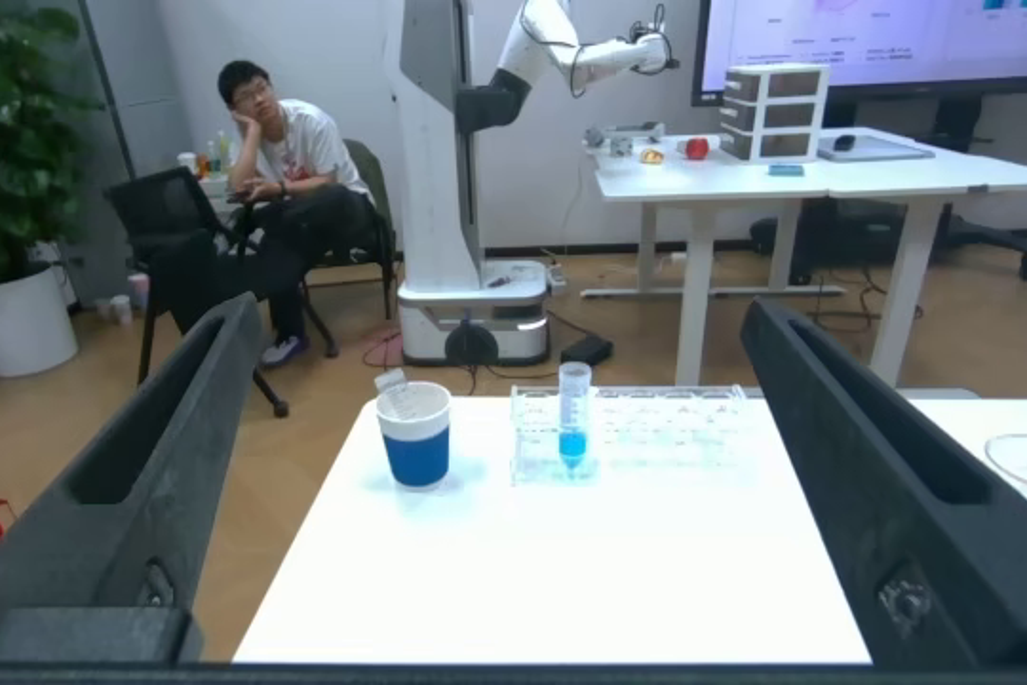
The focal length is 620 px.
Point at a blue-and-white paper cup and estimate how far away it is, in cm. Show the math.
Location: (415, 402)
Endpoints: (413, 383), (413, 486)
Size in the image = 486 - 383 = 103 px
Actual size ~ 10.4 cm
Depth = focal length * actual size / size in the image = 620 * 10.4 / 103 = 62.6 cm
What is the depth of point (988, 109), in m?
2.969
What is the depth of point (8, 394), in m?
2.441
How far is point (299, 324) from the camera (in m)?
2.533
